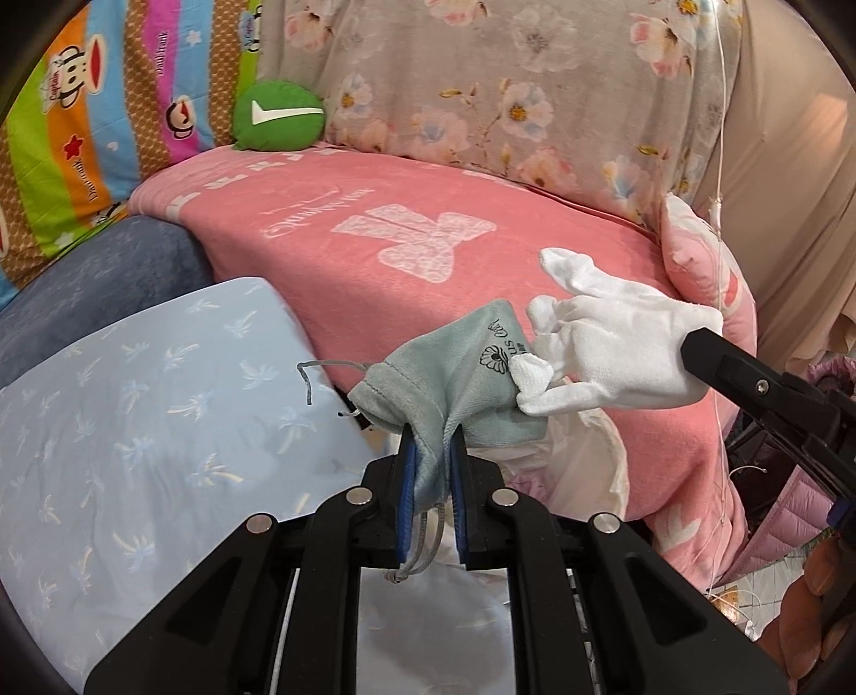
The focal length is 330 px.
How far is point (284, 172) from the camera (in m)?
0.697
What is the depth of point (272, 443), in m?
0.270
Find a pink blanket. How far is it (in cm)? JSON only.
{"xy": [379, 249], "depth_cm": 45.5}
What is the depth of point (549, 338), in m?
0.131
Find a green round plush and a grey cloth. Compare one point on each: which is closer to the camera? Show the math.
Green round plush: pixel (274, 133), depth ≈ 86.2 cm
Grey cloth: pixel (444, 379), depth ≈ 12.7 cm
Depths: 12.7 < 86.2
Closer: grey cloth
